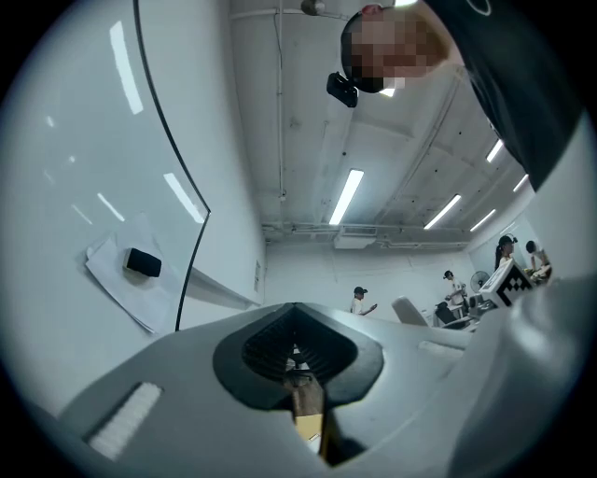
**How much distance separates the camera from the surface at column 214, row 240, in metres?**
1.026 metres

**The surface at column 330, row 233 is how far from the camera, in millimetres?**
3672 millimetres

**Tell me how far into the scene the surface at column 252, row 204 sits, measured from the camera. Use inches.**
91.3 inches

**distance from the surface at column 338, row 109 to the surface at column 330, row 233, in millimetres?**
2744 millimetres

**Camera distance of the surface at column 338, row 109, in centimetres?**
153.4 centimetres

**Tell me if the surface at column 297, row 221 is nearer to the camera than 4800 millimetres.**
yes

